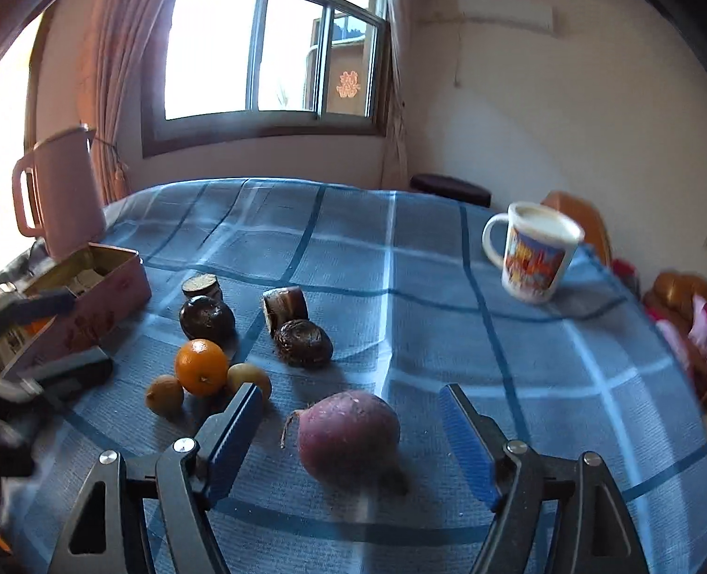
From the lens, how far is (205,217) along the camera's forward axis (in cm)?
37.9

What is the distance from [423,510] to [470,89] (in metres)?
2.608

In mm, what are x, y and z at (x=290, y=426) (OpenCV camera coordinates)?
(-37, 81, 150)

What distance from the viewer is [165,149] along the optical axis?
94.2 centimetres

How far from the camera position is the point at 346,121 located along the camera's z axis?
1.836m

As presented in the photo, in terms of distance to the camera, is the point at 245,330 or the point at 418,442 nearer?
the point at 418,442

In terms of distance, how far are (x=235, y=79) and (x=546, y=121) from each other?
6.948 feet

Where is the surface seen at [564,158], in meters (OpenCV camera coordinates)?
(1.595, -1.016, 1.584)

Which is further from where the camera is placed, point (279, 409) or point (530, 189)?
point (530, 189)

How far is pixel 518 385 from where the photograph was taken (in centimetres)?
18.9

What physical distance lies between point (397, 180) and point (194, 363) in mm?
2394

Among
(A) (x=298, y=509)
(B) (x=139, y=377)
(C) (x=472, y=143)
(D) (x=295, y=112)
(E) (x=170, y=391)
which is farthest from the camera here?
(C) (x=472, y=143)

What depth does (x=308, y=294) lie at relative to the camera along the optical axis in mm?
270

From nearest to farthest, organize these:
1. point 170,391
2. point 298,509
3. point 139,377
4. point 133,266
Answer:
1. point 298,509
2. point 170,391
3. point 139,377
4. point 133,266

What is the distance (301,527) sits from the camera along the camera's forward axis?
3.93 inches

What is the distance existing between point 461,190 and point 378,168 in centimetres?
77.8

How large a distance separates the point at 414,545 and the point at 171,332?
23.0cm

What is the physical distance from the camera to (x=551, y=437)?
0.145 m

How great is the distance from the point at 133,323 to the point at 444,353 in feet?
0.908

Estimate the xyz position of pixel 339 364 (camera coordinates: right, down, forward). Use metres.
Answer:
(-0.010, 0.055, 0.197)

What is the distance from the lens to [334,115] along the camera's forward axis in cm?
173.0

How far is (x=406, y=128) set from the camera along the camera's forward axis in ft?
7.509

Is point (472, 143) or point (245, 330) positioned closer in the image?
point (245, 330)
